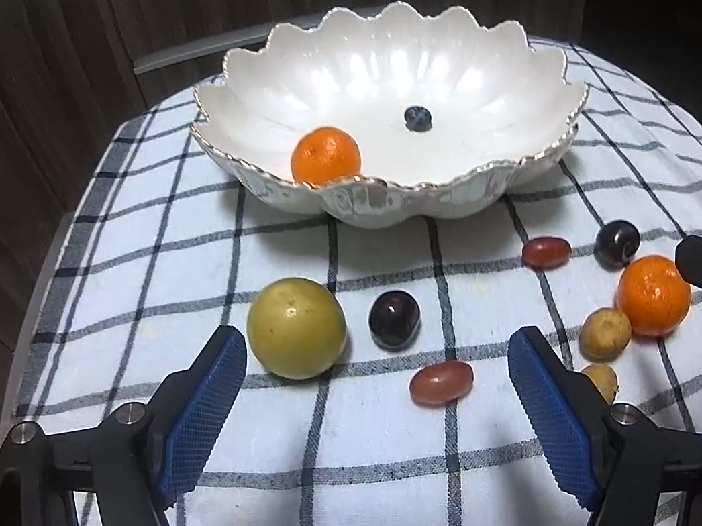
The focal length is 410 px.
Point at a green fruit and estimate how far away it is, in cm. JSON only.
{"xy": [297, 330], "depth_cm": 17.0}
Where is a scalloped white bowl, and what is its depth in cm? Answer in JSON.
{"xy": [502, 103], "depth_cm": 32.8}
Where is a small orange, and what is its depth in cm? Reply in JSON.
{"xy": [651, 294], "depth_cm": 17.1}
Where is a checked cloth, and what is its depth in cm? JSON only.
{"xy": [341, 509], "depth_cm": 14.2}
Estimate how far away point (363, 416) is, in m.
0.174
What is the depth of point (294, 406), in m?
0.179
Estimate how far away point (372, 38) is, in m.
0.379
